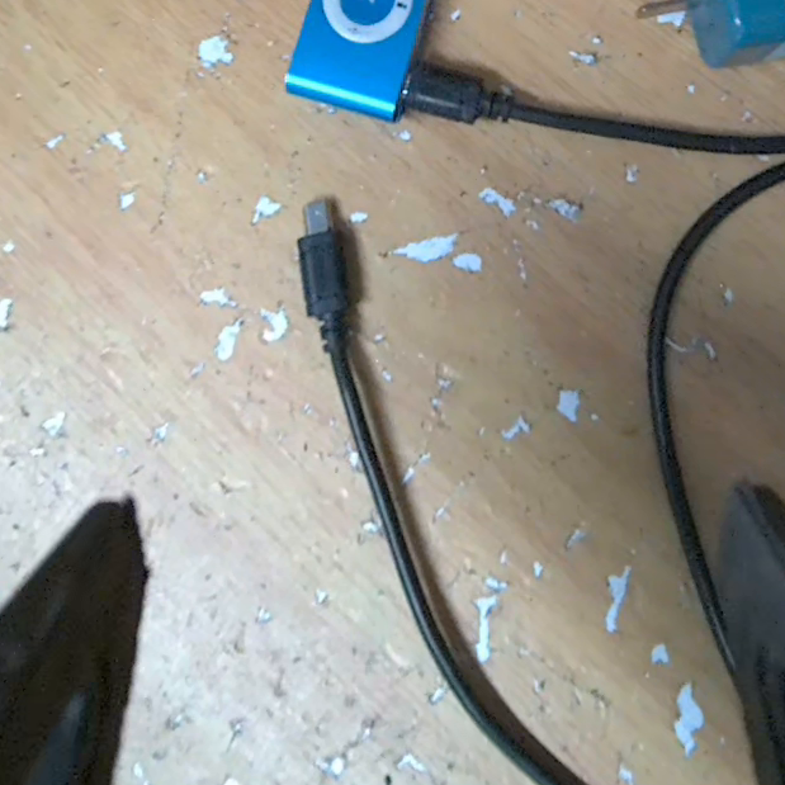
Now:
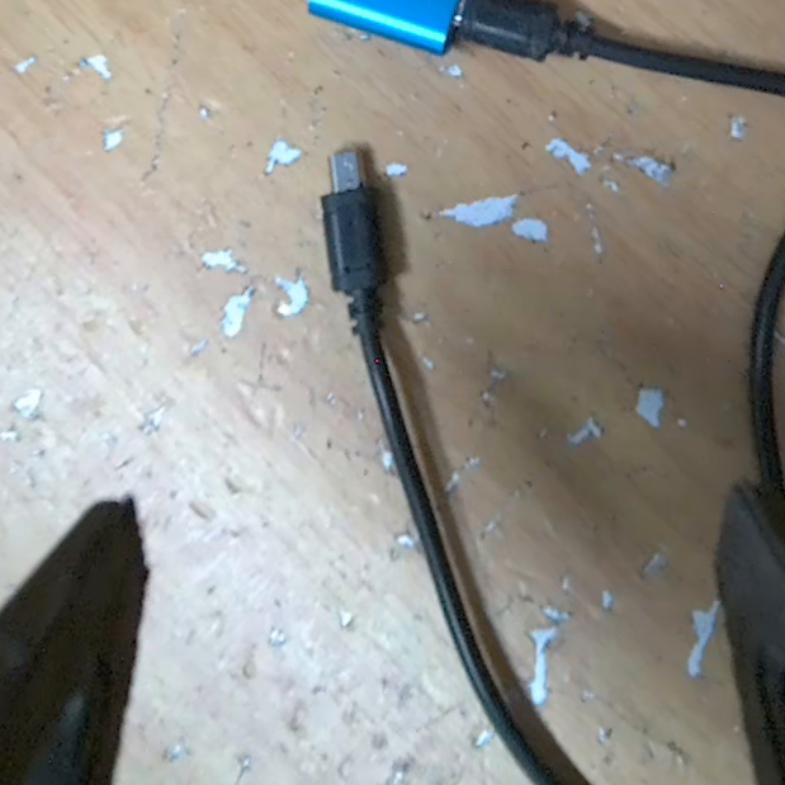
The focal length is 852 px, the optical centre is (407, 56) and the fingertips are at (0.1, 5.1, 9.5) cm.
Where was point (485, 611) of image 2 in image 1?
[437, 584]
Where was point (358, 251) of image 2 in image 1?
[327, 283]
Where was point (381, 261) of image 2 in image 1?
[346, 291]
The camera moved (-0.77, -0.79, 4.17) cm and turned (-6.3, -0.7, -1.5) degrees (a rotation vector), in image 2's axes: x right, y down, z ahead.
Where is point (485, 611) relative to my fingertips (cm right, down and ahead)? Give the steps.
In image 1: (437, 584)
Lens distortion: small
Corrected for the turn = (437, 584) rotated by (6.3, 0.7, 1.5) degrees = (434, 463)
Shift in y = 463 - 611 = -148 px
Pixels from centre = 463 - 56 = 407 px
Depth = (focal length * move down - pixels from centre * move ahead) / shift = (852 * (-0.79) - 407 * 4.17) / (-148) = (-673.08 - 1697.19) / (-148) = -2370.27 / (-148) = 16.0 cm
Right of the camera: about 1.4 cm
Down from the camera: about 9.7 cm
Offset = (right, down, depth) - fingertips = (1.4, 9.7, 16.0) - (0.1, 5.1, 9.5) = (1.3, 4.6, 6.5) cm
If I closed now, would that point be between the fingertips? no
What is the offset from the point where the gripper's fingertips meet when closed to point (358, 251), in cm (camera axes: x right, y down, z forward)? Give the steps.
In image 1: (327, 283)
Lens distortion: small, but non-square pixels can throw off triangulation
Estimated depth: about 16.0 cm
Right of the camera: about -0.9 cm
Down from the camera: about 3.4 cm
Offset = (right, down, depth) - fingertips = (-0.9, 3.4, 16.0) - (0.1, 5.1, 9.5) = (-1.0, -1.7, 6.5) cm
If I closed now, would that point be between the fingertips? no
